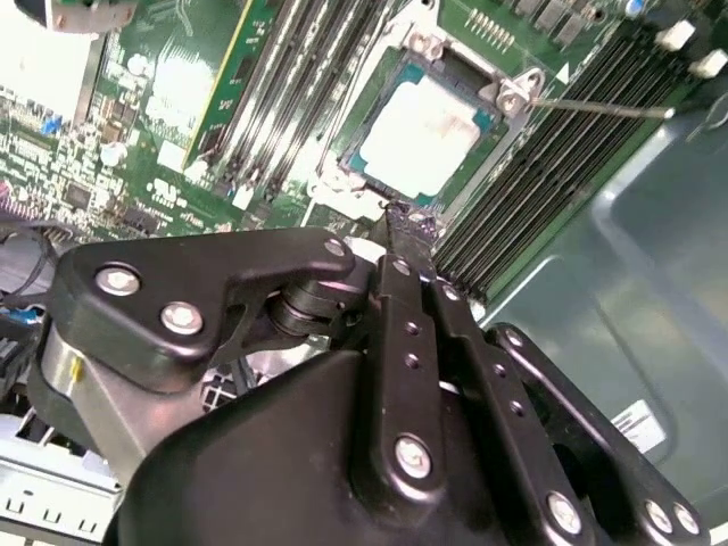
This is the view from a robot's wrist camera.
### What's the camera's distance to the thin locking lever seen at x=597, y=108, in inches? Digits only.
7.4

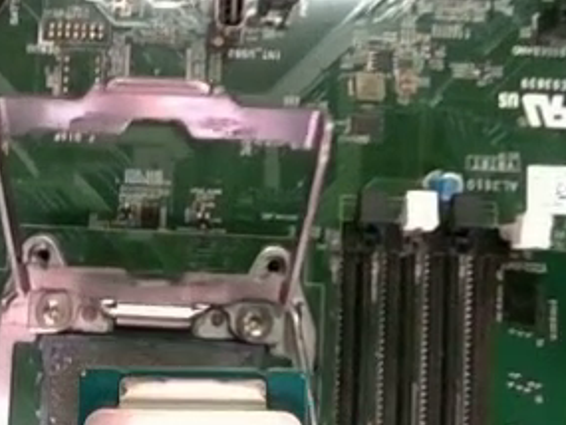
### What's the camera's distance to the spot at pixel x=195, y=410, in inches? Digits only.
6.0

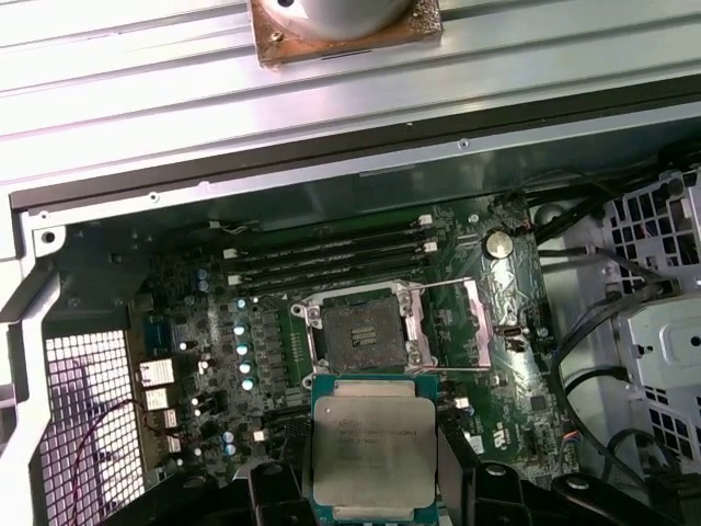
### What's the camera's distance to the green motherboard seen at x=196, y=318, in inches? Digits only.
13.2

